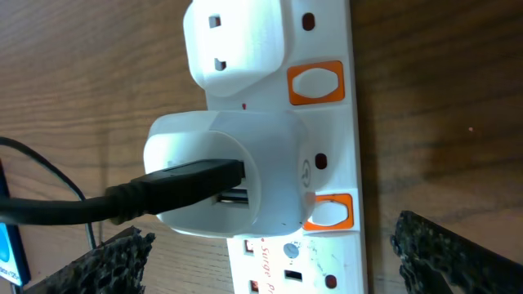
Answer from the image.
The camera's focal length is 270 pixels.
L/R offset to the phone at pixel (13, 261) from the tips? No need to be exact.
29 cm left, approximately.
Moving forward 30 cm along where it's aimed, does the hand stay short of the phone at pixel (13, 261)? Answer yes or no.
No
